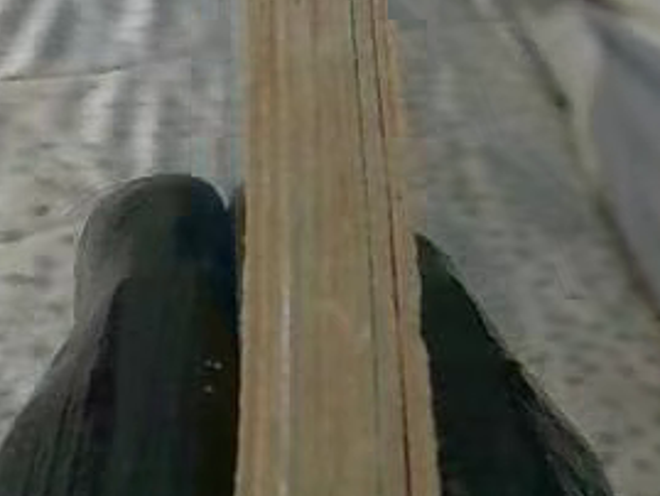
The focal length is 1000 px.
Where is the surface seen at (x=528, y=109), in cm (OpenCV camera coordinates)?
(13.5, -9.7, 70.4)

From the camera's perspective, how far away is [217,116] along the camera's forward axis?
52.9 centimetres

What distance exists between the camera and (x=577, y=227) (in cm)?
60.5

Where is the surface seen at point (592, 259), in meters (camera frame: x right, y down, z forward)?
(0.144, 0.005, 0.581)

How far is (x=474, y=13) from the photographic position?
0.80 metres

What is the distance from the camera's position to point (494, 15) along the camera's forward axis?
0.81 metres

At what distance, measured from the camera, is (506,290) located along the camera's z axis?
0.52m

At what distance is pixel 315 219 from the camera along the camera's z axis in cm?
6.9

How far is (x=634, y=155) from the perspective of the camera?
58.4 centimetres

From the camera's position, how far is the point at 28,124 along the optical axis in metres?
0.45

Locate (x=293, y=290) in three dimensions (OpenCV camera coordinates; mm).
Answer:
(-3, 3, 66)

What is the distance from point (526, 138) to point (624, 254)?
0.11m

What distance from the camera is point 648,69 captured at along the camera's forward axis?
23.59 inches

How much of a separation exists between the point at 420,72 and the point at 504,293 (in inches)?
8.59
